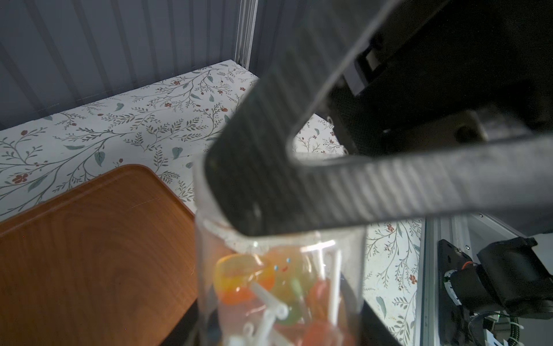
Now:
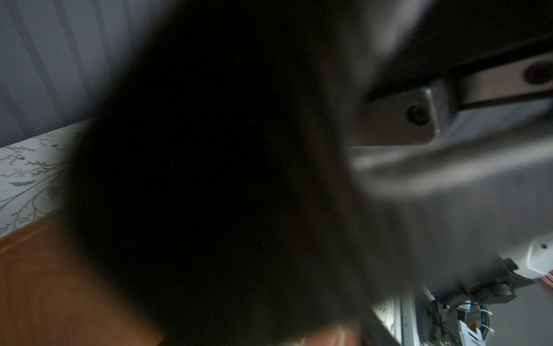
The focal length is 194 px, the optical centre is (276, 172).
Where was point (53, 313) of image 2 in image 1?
[102, 264]
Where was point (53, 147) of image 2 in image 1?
[99, 116]
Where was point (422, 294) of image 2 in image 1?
[448, 297]
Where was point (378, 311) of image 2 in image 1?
[398, 307]
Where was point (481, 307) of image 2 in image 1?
[512, 320]
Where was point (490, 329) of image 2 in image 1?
[519, 343]
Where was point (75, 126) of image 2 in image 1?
[118, 97]
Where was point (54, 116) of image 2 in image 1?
[100, 86]
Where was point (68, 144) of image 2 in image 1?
[112, 114]
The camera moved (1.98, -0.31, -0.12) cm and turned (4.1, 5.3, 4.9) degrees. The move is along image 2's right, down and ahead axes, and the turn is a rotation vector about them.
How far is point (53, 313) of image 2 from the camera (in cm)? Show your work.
Match in image 1: (102, 264)
Lens distortion: small, but non-square pixels can throw off triangulation
Depth by eye ≈ 21.5 cm
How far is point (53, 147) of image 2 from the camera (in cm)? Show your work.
Match in image 1: (99, 116)
Lens distortion: small
With the camera's turn undone = (99, 116) rotated by (-4.1, -5.3, -4.9) degrees = (62, 143)
Parallax in x = 62 - 53 = 9 px, too small to triangulate
Depth by eye ≈ 35.0 cm
